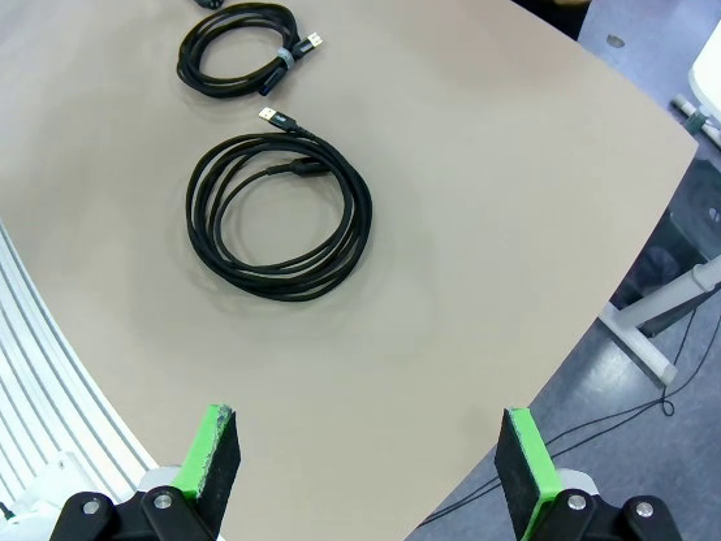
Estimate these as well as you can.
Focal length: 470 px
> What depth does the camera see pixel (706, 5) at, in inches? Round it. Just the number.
68
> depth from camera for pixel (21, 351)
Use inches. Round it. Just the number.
16
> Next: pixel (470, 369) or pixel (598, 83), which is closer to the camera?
pixel (470, 369)
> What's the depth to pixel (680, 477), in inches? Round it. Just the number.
44
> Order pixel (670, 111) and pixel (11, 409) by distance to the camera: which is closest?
pixel (11, 409)
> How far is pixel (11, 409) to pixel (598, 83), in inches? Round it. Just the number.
29
